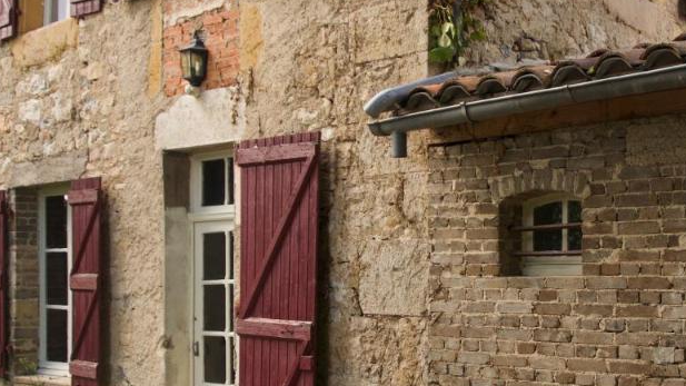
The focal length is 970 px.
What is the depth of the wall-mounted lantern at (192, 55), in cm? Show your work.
Opposite edges: (193, 31), (200, 87)
True size ≈ 37.8 cm
Size in pixels = sqrt((200 - 193)^2 + (87 - 31)^2) = 56 px
Depth = focal length * true size / size in pixels = 970 * 37.8 / 56 = 654.8 cm
